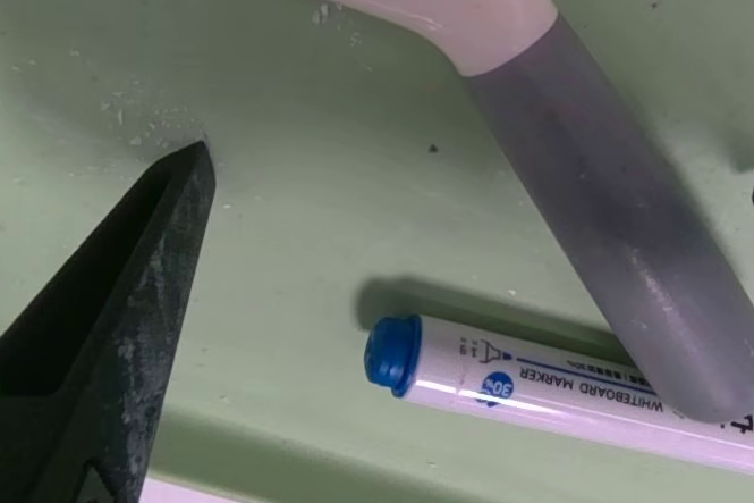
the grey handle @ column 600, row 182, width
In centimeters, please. My estimate is 2.2 cm.
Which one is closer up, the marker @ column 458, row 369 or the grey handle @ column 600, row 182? The closer one is the grey handle.
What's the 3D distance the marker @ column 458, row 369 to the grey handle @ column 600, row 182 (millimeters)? Estimated: 45 mm.
